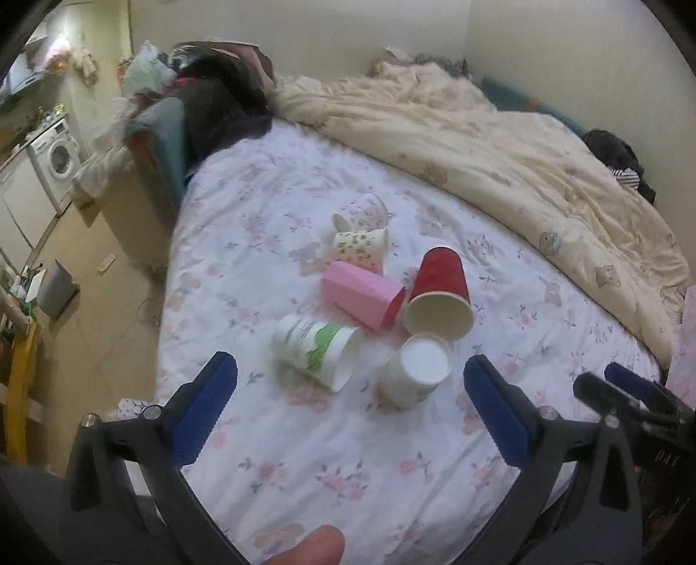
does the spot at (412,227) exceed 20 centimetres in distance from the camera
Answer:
Yes.
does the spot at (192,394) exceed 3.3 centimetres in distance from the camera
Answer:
Yes.
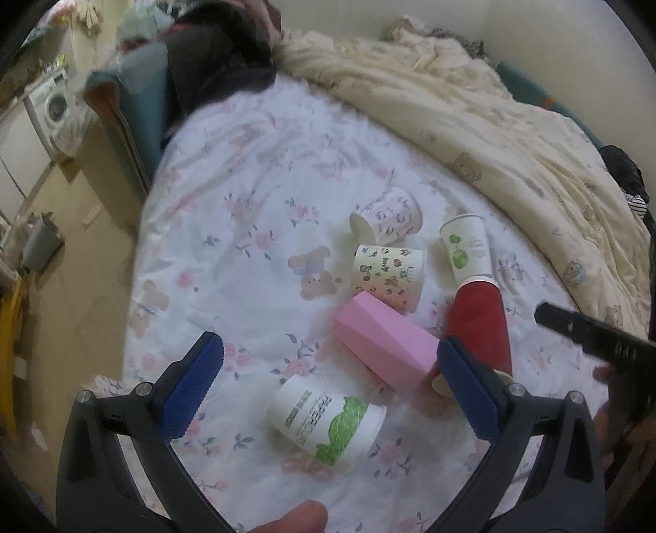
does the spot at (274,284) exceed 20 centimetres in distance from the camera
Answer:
Yes.
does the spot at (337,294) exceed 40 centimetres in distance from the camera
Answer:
No.
